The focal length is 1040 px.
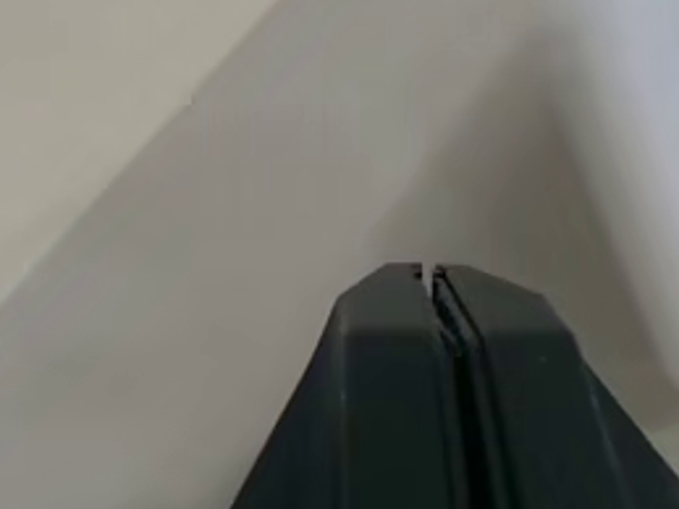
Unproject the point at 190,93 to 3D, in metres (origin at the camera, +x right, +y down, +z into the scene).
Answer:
(-0.039, -0.042, 0.271)

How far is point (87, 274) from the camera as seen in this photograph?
0.771 feet

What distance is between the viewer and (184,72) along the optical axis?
10.92 inches

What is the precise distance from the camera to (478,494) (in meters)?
0.065

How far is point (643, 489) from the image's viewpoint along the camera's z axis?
0.066 meters

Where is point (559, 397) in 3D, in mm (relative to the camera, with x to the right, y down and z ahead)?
(15, 10, 69)

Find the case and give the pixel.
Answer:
(675, 127)

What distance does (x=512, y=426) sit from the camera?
2.63 inches

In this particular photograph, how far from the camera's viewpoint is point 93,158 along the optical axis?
26.1 centimetres

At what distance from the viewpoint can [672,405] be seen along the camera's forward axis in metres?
0.179

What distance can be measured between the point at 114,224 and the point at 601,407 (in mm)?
188

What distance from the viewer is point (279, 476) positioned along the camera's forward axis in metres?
0.067
